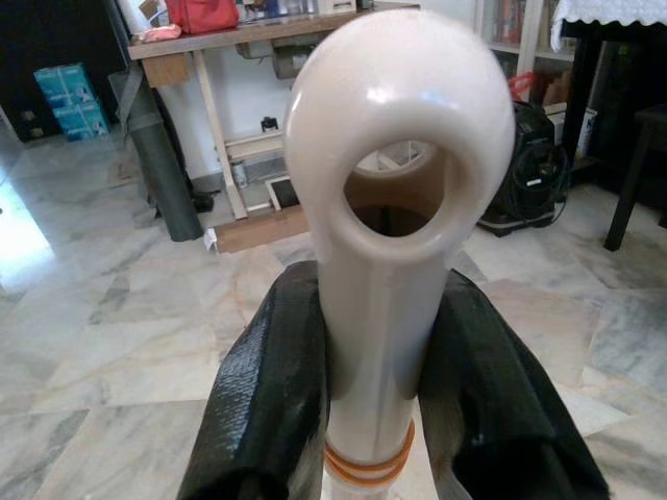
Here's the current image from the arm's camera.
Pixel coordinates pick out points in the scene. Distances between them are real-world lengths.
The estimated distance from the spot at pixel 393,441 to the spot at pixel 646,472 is 0.977 m.
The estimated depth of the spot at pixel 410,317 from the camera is 0.067 m.
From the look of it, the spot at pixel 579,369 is 0.982 m from the camera.
